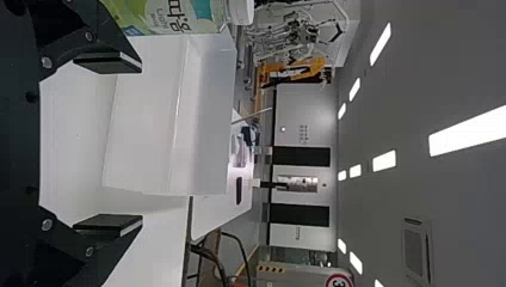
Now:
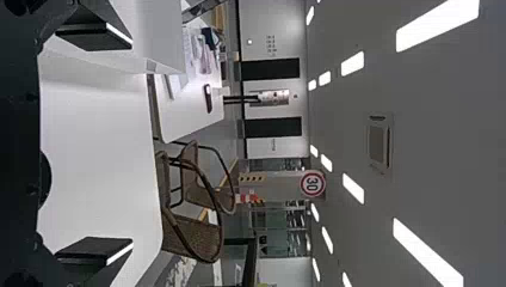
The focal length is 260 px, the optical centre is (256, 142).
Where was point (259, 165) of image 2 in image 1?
[281, 254]
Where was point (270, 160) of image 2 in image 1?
[293, 250]
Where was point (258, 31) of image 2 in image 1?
[292, 120]
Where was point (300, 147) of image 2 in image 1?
[326, 240]
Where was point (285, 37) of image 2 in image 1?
[318, 128]
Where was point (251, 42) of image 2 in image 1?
[284, 129]
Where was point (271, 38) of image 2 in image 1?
[304, 128]
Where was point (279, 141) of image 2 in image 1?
[305, 230]
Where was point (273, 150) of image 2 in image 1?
[297, 239]
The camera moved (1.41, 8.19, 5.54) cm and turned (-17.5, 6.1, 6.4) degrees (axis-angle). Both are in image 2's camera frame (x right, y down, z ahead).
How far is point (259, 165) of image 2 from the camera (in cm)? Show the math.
Match in image 1: (281, 254)
Lens distortion: small
With the camera's turn undone = (281, 254) rotated by (17.5, -6.1, -6.4) degrees = (259, 166)
Parallax in y = 166 - 165 = 1 px, too small to triangulate
Depth: about 851.3 cm
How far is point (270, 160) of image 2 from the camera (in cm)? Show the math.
Match in image 1: (293, 250)
Lens distortion: small
With the camera's turn undone = (293, 250) rotated by (17.5, -6.1, -6.4) degrees = (270, 162)
Parallax in y = 162 - 160 = 2 px, too small to triangulate
Depth: about 858.8 cm
